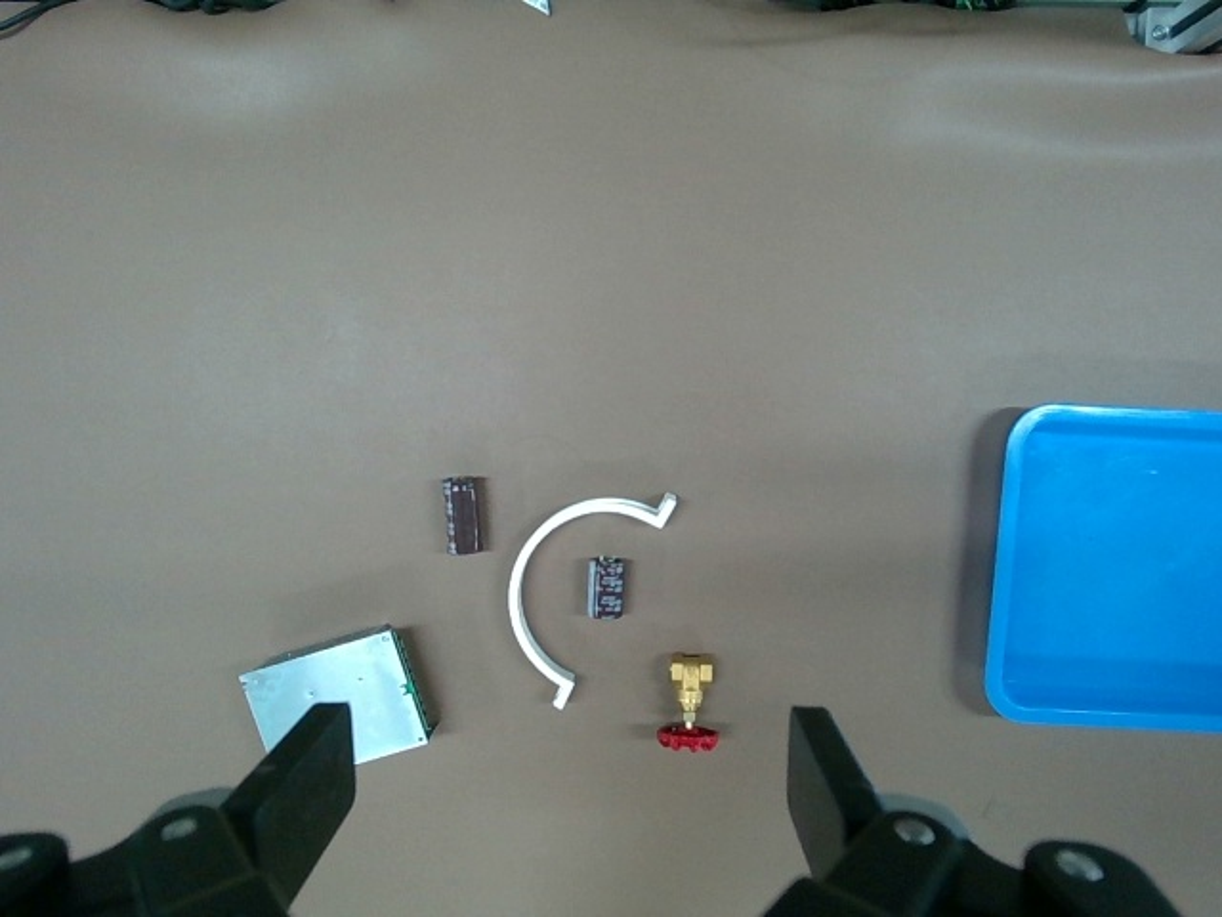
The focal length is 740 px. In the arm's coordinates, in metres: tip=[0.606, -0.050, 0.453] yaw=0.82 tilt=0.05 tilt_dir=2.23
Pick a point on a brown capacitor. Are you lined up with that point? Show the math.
Brown capacitor: at (463, 514)
Going straight down, the gripper lands at: (601, 521)
Error right in the image ≈ -0.111 m
Error up in the image ≈ 0.010 m
Image right, in the arm's axes = (cos(yaw), sin(yaw)) = (cos(0.82), sin(0.82)) = (0.682, 0.731)
Image up, in the arm's axes = (-sin(yaw), cos(yaw)) = (-0.731, 0.682)
Move = error right * image right + error up * image up = -0.111 * (0.682, 0.731) + 0.010 * (-0.731, 0.682) = (-0.083, -0.074) m
Goal = tip + move = (0.606, -0.050) + (-0.083, -0.074) = (0.523, -0.124) m
Distance to move = sqrt((-0.083)^2 + (-0.074)^2) = 0.111 m
Lined up (within 0.02 m)? 0.111 >= 0.02, so no
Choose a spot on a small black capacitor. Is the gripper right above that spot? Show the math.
Small black capacitor: at (608, 585)
Going straight down, the gripper lands at: (601, 521)
Error right in the image ≈ 0.005 m
Error up in the image ≈ -0.050 m
Image right, in the arm's axes = (cos(yaw), sin(yaw)) = (cos(0.82), sin(0.82)) = (0.682, 0.731)
Image up, in the arm's axes = (-sin(yaw), cos(yaw)) = (-0.731, 0.682)
Move = error right * image right + error up * image up = 0.005 * (0.682, 0.731) + (-0.050) * (-0.731, 0.682) = (0.040, -0.030) m
Goal = tip + move = (0.606, -0.050) + (0.040, -0.030) = (0.646, -0.080) m
Distance to move = sqrt(0.040^2 + (-0.030)^2) = 0.050 m
Lined up (within 0.02 m)? 0.050 >= 0.02, so no
